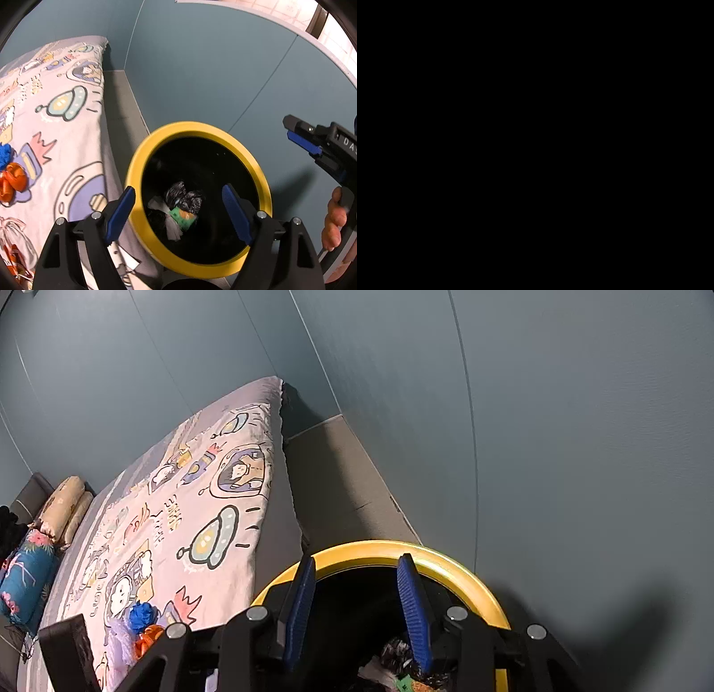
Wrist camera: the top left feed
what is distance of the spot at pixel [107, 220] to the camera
0.066 metres

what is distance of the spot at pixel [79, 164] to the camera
0.202 metres

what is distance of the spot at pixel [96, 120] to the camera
0.274 metres

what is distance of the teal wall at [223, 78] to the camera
0.367 metres

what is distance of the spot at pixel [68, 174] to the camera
0.182 metres

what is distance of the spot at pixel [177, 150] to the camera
0.276 metres

